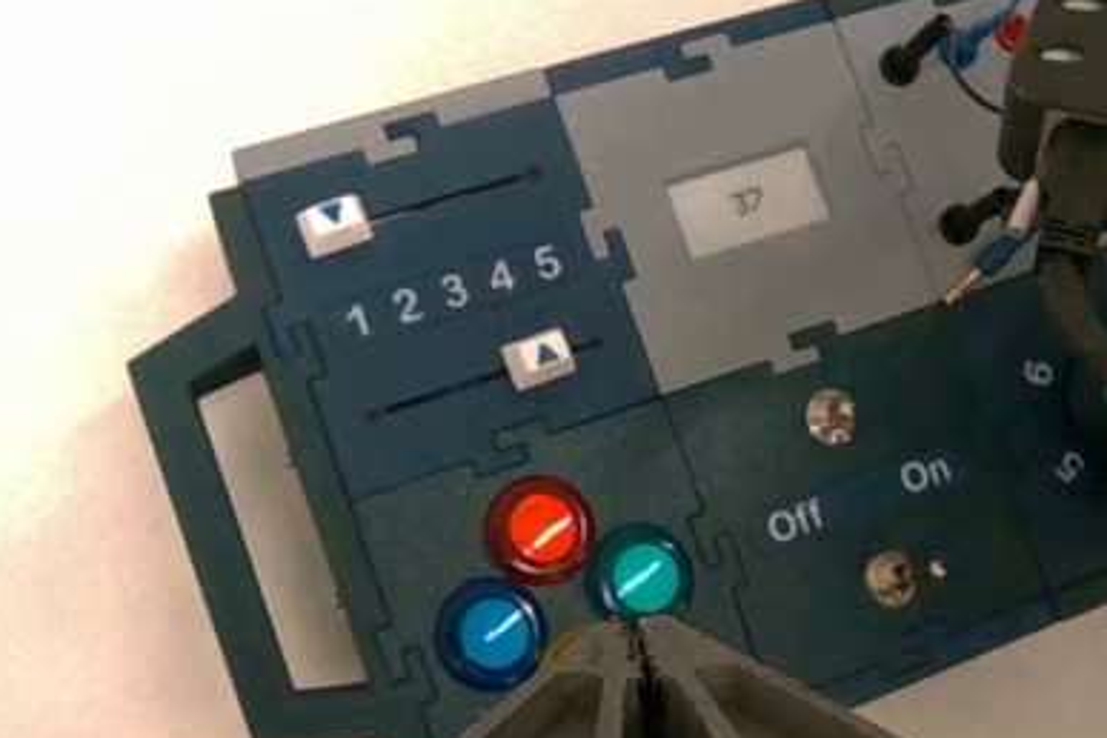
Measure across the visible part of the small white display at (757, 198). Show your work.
Physical size ≈ 4.9 cm
Endpoints: (679, 223), (816, 181)
Size in pixels = sqrt((816 - 679)^2 + (223 - 181)^2) = 143 px
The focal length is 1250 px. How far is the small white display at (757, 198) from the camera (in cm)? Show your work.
Distance from the camera = focal length * physical size / size in pixels = 1250 * 4.9 / 143 = 42.8 cm
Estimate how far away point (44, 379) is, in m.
0.418
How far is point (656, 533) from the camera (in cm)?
38.1
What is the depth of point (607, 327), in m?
0.390
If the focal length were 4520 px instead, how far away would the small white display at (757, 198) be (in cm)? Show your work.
Distance from the camera = focal length * physical size / size in pixels = 4520 * 4.9 / 143 = 154.9 cm
